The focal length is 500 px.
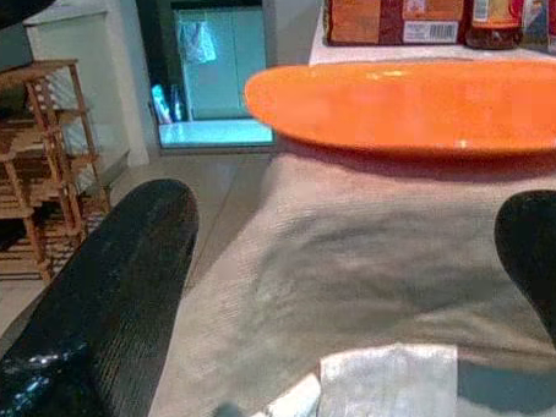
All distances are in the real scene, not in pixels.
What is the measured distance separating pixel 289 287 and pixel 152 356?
5.28 inches

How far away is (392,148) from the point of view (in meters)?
0.202

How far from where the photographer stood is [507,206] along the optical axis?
0.096 m

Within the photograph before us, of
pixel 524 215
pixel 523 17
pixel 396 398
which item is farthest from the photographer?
pixel 523 17

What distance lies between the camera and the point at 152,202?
8.9cm

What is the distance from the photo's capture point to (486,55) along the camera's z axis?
506 mm

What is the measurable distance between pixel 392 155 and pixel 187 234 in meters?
0.144

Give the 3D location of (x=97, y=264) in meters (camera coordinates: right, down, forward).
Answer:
(-0.025, 0.008, 0.071)

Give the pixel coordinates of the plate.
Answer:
[439,107]

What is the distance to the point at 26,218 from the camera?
4.311 ft

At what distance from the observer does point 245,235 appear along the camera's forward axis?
0.213m

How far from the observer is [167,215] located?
0.287 feet

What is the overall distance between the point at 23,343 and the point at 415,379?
219 mm

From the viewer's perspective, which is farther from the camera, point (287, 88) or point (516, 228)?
point (287, 88)

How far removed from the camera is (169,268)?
0.287 ft

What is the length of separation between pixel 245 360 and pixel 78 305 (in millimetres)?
159

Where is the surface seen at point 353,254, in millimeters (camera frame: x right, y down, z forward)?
(32, 20, 210)

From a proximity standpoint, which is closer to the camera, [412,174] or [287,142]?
[412,174]

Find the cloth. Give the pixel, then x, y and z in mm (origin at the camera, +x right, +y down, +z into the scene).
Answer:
[415, 257], at (60, 21, 211)
